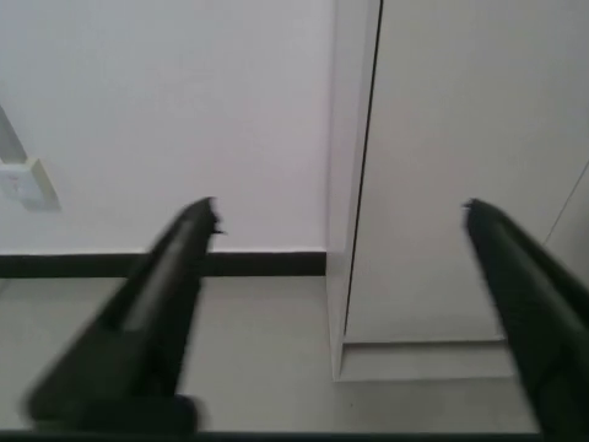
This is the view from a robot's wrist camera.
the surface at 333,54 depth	63.9 centimeters
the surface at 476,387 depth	75.3 centimeters
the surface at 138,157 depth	75.5 centimeters
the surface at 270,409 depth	72.1 centimeters
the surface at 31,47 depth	64.0 centimeters
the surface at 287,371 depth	77.3 centimeters
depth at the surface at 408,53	35.7 centimeters
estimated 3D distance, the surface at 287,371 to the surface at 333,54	58.0 centimeters
